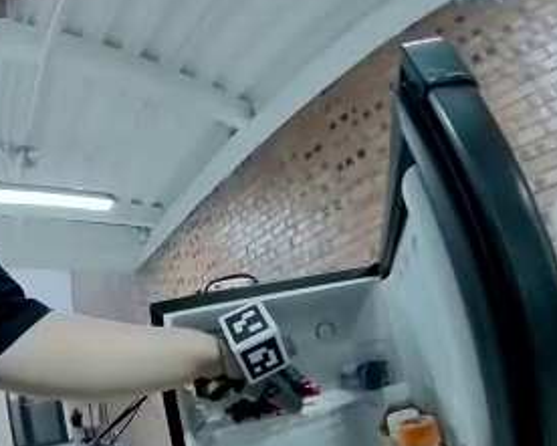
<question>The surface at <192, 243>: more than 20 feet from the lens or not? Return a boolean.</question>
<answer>False</answer>
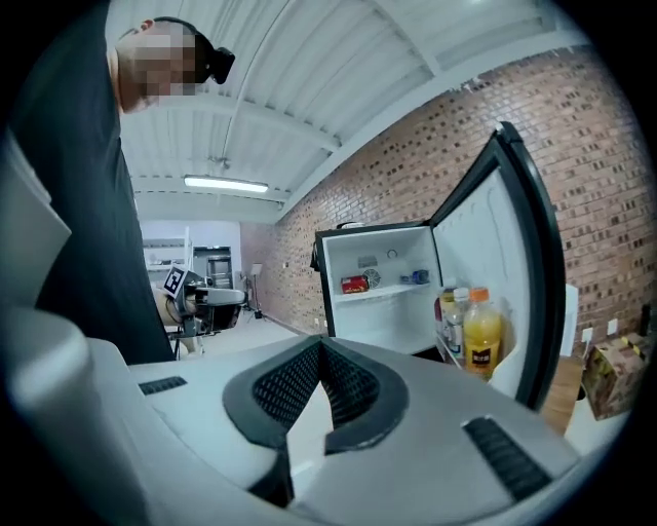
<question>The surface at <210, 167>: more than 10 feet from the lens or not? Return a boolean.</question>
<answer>False</answer>
